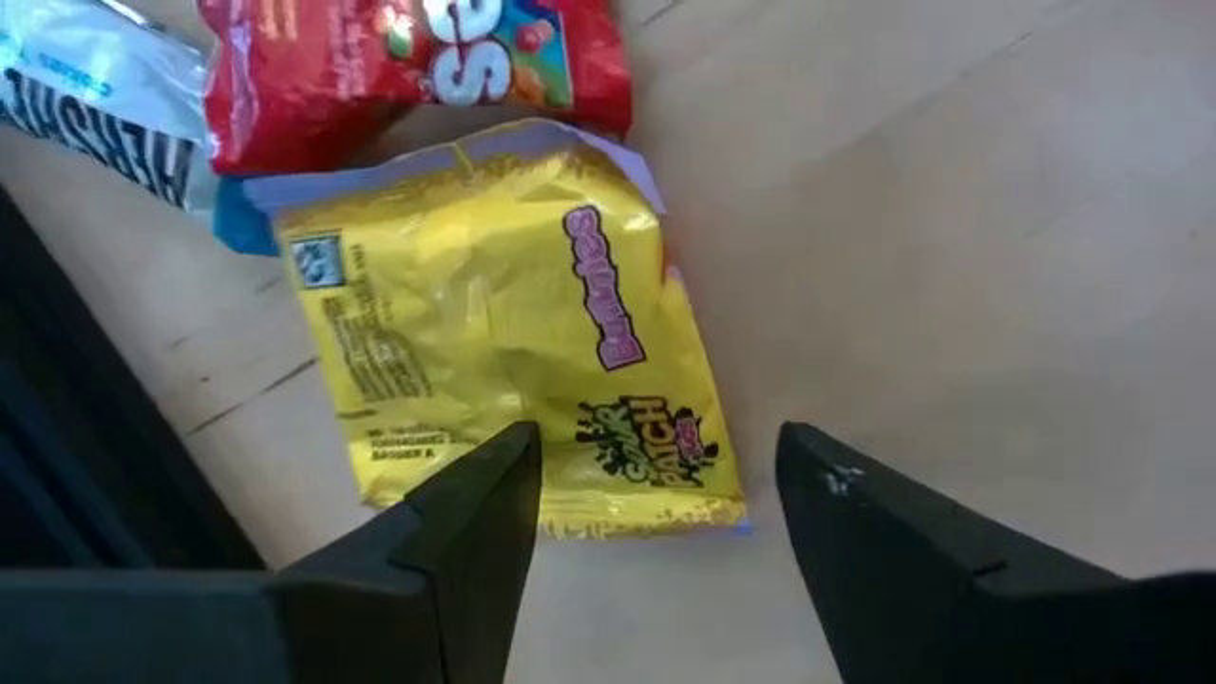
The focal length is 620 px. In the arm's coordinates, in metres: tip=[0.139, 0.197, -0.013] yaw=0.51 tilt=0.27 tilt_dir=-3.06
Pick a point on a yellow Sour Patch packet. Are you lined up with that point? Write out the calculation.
Yellow Sour Patch packet: pixel (506, 333)
Where the gripper would land: (669, 455)
Error right in the picture ≈ -0.024 m
Error up in the picture ≈ 0.023 m
Picture right, in the arm's axes = (cos(yaw), sin(yaw)) = (cos(0.51), sin(0.51)) = (0.873, 0.488)
Picture up, in the arm's axes = (-sin(yaw), cos(yaw)) = (-0.488, 0.873)
Move = error right · picture right + error up · picture up = -0.024 · (0.873, 0.488) + 0.023 · (-0.488, 0.873) = (-0.032, 0.008) m
Goal = tip + move = (0.139, 0.197) + (-0.032, 0.008) = (0.107, 0.205) m
Distance to move = √((-0.032)² + 0.008²) = 0.033 m
Lined up (within 0.02 m)? 0.033 ≥ 0.02, so no
